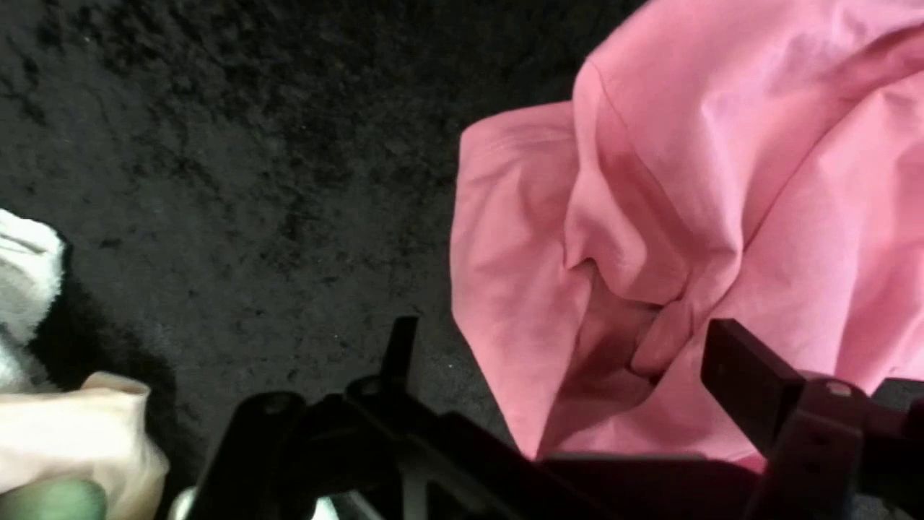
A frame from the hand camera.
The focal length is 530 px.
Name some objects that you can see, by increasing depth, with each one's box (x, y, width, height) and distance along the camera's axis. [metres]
1. pink cloth: [451, 0, 473, 460]; 0.188 m
2. white cloth: [0, 210, 168, 310]; 0.229 m

